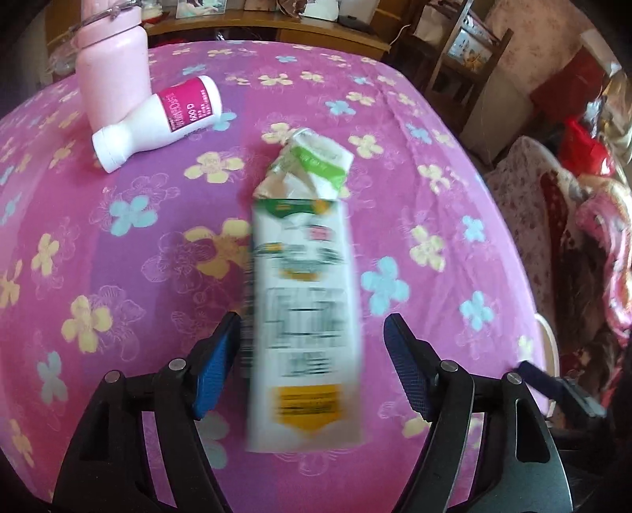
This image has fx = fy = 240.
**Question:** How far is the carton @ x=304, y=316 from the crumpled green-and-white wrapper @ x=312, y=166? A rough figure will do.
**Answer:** 0.10 m

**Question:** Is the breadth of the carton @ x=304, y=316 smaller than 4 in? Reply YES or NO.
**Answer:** YES

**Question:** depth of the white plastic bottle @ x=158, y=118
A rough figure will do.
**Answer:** 0.13 m

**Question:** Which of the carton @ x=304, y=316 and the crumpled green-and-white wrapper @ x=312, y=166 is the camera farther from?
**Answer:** the crumpled green-and-white wrapper

